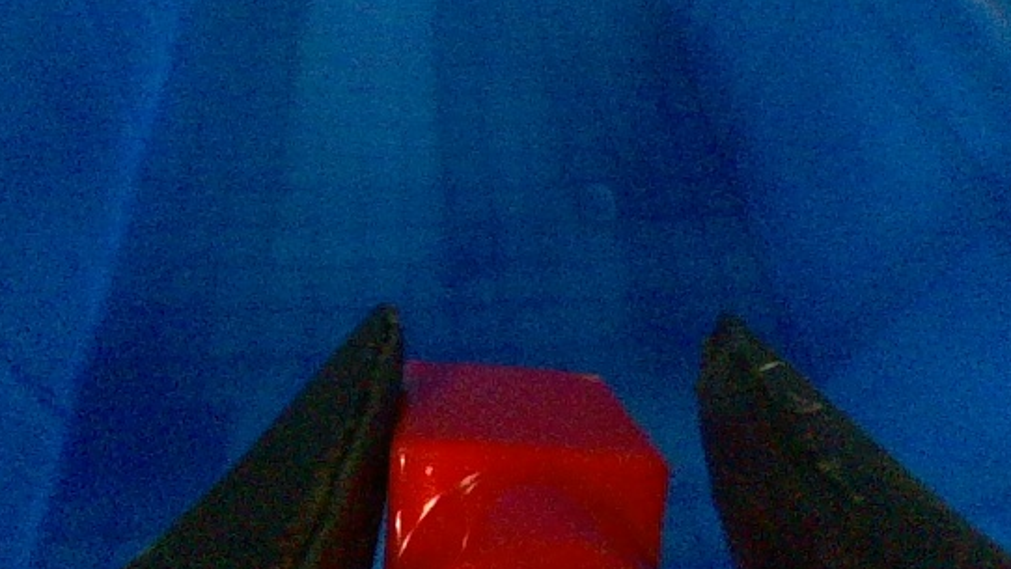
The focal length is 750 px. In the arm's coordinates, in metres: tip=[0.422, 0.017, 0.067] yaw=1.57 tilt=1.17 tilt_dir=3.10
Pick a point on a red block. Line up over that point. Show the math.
Red block: at (513, 485)
Going straight down, the gripper lands at: (543, 347)
Gap right in the picture: about -0.006 m
Gap up in the picture: about -0.022 m
Picture right, in the arm's axes = (cos(yaw), sin(yaw)) = (cos(1.57), sin(1.57)) = (0.001, 1.000)
Picture up, in the arm's axes = (-sin(yaw), cos(yaw)) = (-1.000, 0.001)
Move = gap right * picture right + gap up * picture up = -0.006 * (0.001, 1.000) + (-0.022) * (-1.000, 0.001) = (0.022, -0.006) m
Goal = tip + move = (0.422, 0.017) + (0.022, -0.006) = (0.444, 0.011) m
Length of the move = sqrt(0.022^2 + (-0.006)^2) = 0.023 m
Lined up to begin with (within 0.02 m)? 0.023 >= 0.02, so no
